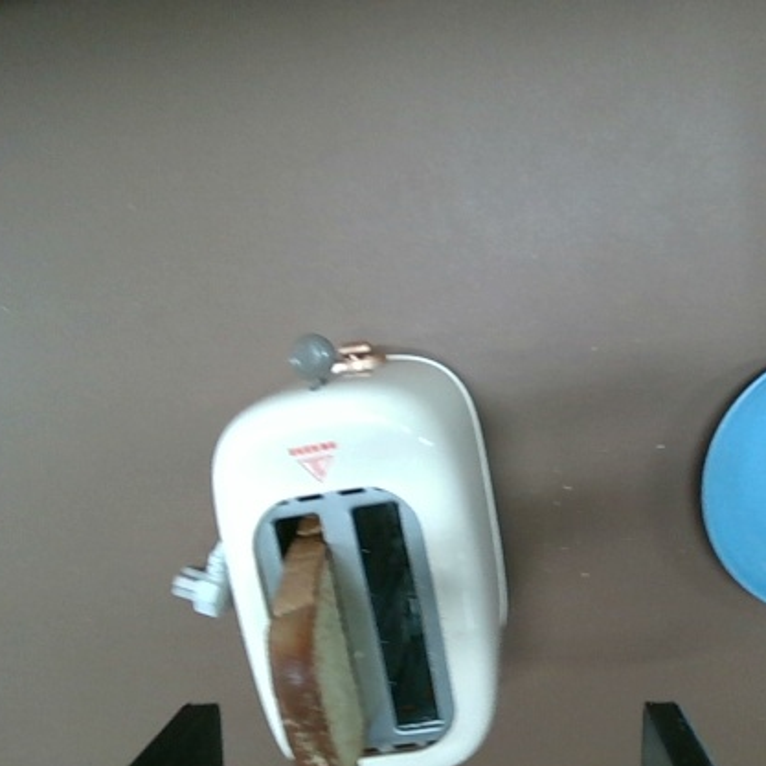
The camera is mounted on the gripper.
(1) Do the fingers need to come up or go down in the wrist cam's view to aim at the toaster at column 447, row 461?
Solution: up
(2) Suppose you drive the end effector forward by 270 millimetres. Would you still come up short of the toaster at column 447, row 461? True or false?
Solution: false
